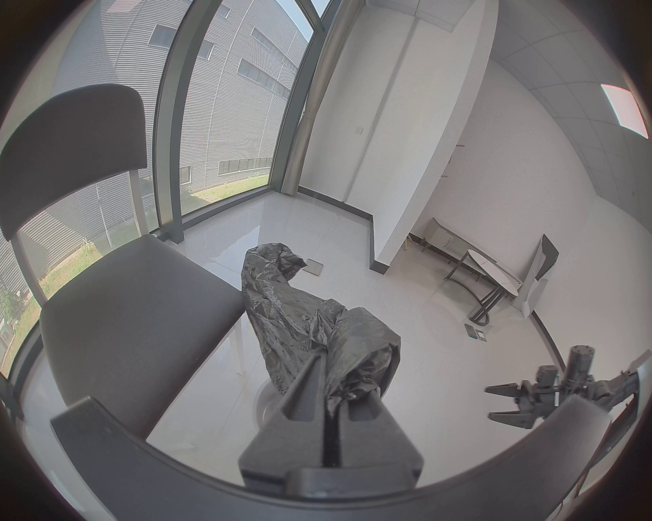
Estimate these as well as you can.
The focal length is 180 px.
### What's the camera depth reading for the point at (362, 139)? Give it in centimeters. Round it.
188 centimetres.

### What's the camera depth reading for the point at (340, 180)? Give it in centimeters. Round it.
222 centimetres.

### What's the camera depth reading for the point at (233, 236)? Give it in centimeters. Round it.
114 centimetres.

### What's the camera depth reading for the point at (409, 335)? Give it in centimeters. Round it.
96 centimetres.

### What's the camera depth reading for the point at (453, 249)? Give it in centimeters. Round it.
202 centimetres.

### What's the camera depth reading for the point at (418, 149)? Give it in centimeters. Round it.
121 centimetres.

